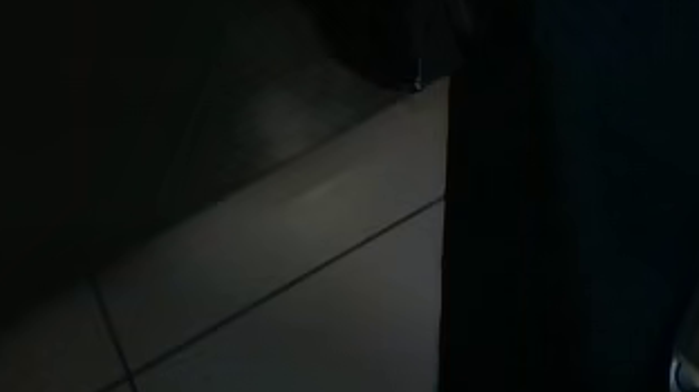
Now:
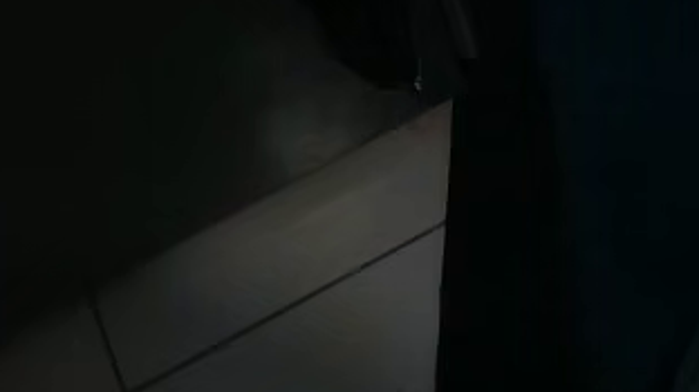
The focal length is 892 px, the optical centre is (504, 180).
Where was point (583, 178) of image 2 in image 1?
[582, 150]
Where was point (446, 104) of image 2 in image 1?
[443, 80]
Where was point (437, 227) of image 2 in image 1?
[438, 201]
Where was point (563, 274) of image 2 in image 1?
[564, 245]
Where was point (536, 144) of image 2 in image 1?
[535, 117]
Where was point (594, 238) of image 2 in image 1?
[595, 209]
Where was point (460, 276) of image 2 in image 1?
[462, 250]
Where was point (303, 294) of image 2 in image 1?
[305, 271]
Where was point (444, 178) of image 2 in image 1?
[444, 152]
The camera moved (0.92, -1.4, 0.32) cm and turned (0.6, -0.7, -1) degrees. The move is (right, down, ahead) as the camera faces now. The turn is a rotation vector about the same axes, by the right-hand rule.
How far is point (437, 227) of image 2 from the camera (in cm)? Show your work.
Same point in image 1: (438, 201)
Lens distortion: small
Without the rotation = (438, 201) rotated by (-0.6, 0.7, 1) degrees = (448, 209)
Shift in y = 209 - 227 = -18 px
Pixels from centre = 209 - 180 = 29 px
Depth = (focal length * move down - pixels from centre * move ahead) / shift = (892 * (-1.4) - 29 * 0.32) / (-18) = (-1248.8 - 9.28) / (-18) = -1258.08 / (-18) = 69.9 cm
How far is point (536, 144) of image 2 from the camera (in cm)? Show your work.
Same point in image 1: (535, 117)
Lens distortion: small
Without the rotation = (535, 117) rotated by (-0.6, 0.7, 1) degrees = (547, 127)
Shift in y = 127 - 144 = -17 px
Pixels from centre = 127 - 180 = -53 px
Depth = (focal length * move down - pixels from centre * move ahead) / shift = (892 * (-1.4) - (-53) * 0.32) / (-17) = (-1248.8 - (-16.96)) / (-17) = -1231.84 / (-17) = 72.5 cm
